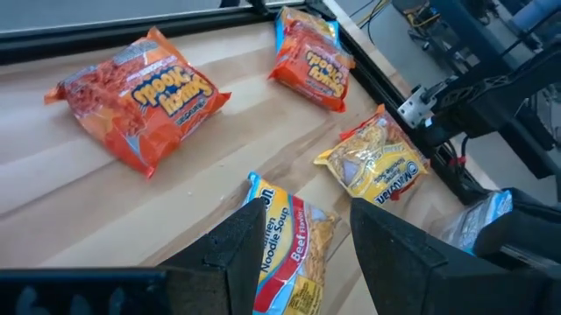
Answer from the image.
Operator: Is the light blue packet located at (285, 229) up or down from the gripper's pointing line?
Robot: down
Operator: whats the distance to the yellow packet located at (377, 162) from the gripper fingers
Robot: 317 mm
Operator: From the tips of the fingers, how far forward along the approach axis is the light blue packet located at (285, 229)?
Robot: 152 mm
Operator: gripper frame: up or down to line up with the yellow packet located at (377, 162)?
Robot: down
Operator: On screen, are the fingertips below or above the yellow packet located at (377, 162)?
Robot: below
